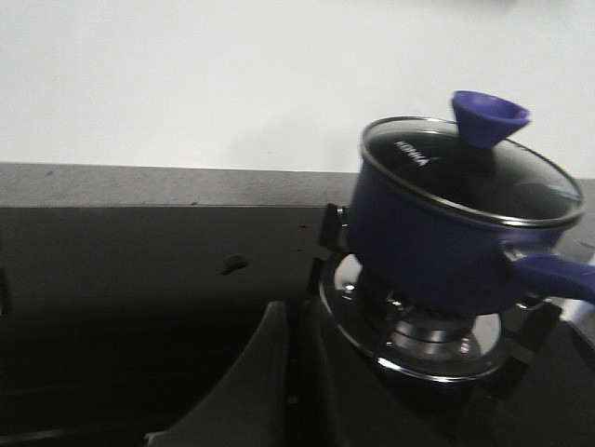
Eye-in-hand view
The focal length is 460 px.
3D dist pixel (439, 249) to the pot near (437, 234) (centimeters):
1.2
the pot near (437, 234) depth from viewpoint (centimeters):
30.0
depth at pixel (74, 343) (centimeters):
34.0
estimated depth of pixel (511, 32) (centimeters):
60.0
pixel (331, 135) depth estimate (centimeters):
60.4
